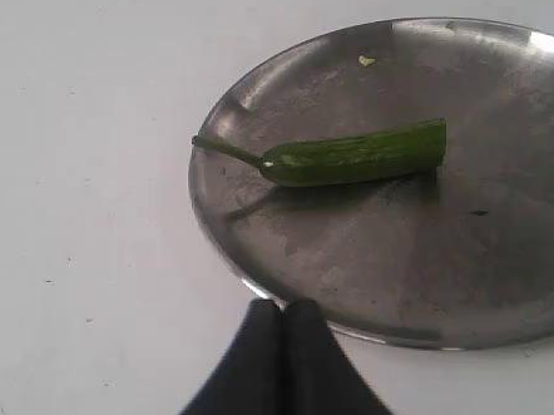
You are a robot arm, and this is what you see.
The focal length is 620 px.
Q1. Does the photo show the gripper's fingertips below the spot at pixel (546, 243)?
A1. Yes.

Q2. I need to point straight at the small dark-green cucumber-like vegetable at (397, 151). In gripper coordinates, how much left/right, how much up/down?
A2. 0.063 m to the right / 0.027 m down.

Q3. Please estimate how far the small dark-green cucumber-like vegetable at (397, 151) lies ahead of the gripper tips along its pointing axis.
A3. Approximately 0.206 m.

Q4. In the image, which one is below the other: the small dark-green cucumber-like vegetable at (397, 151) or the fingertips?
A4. The fingertips.

